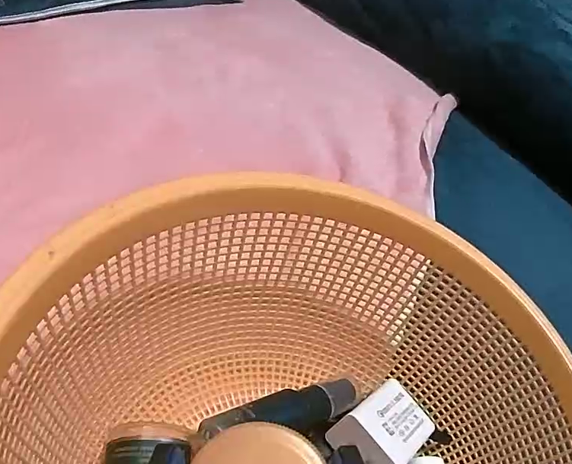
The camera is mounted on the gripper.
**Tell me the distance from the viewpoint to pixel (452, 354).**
About 9.1 inches.

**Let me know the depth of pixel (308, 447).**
About 4.1 inches.

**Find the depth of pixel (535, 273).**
About 17.2 inches.

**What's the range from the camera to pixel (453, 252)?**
About 8.4 inches.

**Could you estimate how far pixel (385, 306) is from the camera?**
About 9.3 inches.

